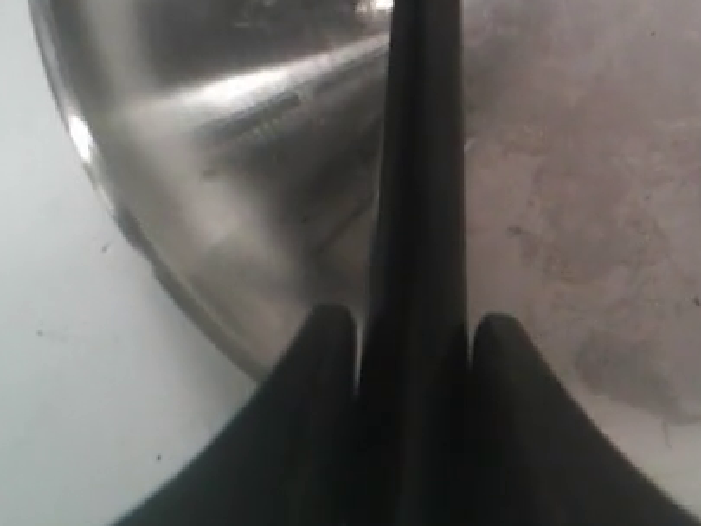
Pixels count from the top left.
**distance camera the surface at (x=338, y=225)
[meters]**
0.175 meters

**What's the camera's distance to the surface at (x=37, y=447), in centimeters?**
17.0 centimeters

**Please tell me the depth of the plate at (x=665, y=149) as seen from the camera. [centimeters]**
17.8 centimeters

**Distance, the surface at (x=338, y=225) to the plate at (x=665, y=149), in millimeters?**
72 millimeters

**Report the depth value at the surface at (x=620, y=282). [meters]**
0.173 meters

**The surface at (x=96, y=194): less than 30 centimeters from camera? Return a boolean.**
True

